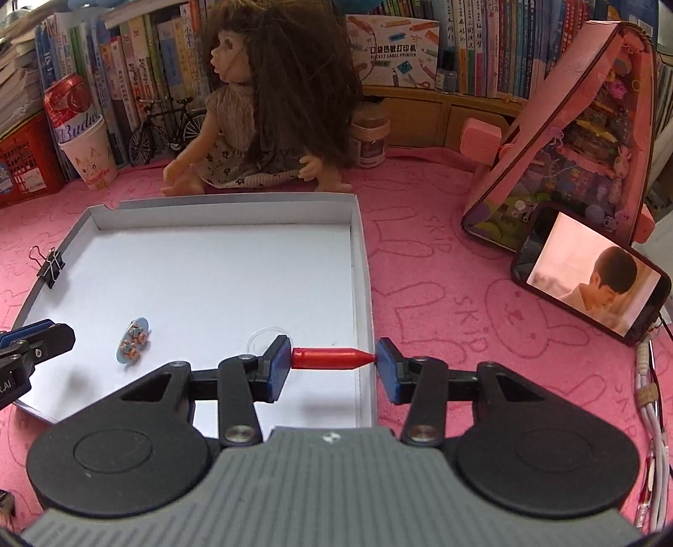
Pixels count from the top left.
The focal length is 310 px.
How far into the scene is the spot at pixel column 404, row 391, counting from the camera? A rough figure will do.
That's 9 cm.

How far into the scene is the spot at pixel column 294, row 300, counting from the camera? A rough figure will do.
That's 24 cm.

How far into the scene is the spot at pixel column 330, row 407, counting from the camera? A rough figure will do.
That's 18 cm.

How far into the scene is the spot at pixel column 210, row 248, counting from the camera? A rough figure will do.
That's 27 cm.

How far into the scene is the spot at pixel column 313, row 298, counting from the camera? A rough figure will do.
That's 24 cm.

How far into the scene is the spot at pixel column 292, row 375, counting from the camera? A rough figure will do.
That's 20 cm.

